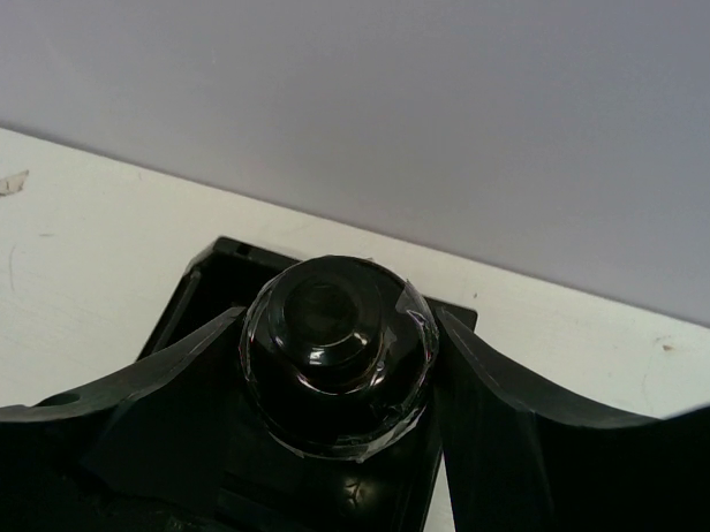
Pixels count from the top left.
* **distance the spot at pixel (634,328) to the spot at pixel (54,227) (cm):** 43
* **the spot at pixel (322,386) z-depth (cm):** 12
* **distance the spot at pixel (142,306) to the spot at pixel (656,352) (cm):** 34
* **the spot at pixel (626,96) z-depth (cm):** 18
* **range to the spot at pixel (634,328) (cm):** 28
